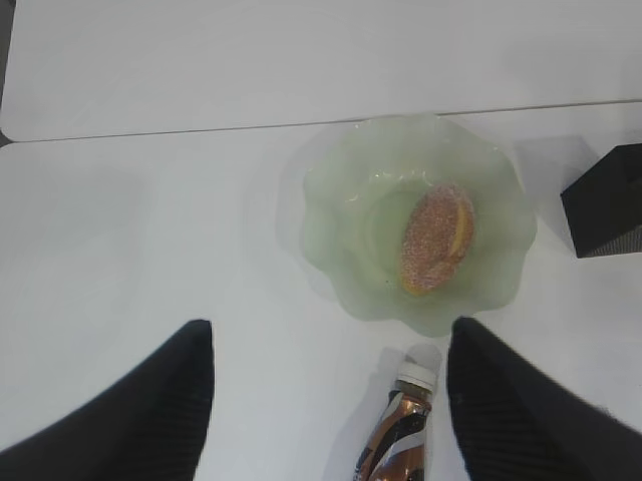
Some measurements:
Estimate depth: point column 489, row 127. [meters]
~0.552 m
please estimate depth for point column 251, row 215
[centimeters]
~52.1 cm
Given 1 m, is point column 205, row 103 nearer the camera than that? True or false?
true
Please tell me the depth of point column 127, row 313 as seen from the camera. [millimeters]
~490 mm
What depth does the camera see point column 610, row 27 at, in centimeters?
~59.1 cm
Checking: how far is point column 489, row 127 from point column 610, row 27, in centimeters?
~20.5 cm
